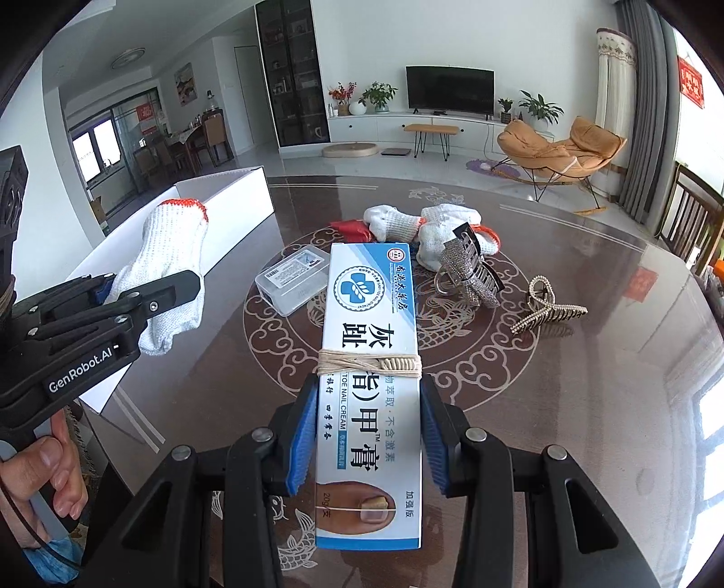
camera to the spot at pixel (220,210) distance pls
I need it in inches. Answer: Depth: 15.9 inches.
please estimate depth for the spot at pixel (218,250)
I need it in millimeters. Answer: Around 413 millimeters.
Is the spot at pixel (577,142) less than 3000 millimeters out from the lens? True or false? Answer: true
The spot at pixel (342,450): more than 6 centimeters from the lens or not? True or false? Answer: true
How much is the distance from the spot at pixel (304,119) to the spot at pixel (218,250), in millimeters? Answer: I'd say 3195 millimeters.
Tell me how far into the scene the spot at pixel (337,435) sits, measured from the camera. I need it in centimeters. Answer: Approximately 9.8 centimeters.
